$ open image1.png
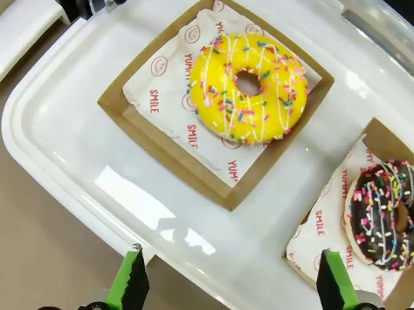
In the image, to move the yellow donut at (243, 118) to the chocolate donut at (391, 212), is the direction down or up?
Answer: Down.
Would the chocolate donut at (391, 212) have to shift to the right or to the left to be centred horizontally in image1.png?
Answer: Left.
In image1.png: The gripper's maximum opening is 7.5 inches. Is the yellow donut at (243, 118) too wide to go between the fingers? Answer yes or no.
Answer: No.
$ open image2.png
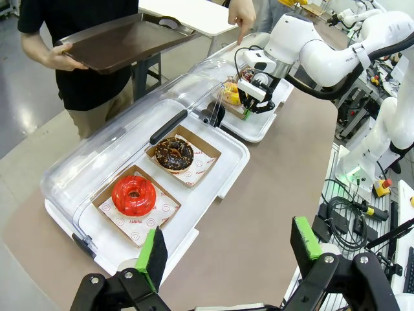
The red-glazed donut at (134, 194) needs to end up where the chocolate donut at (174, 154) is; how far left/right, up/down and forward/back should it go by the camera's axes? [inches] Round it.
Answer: 3 inches to the right / 4 inches up / 4 inches forward.
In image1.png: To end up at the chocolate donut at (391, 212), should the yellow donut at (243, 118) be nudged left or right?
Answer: Right.
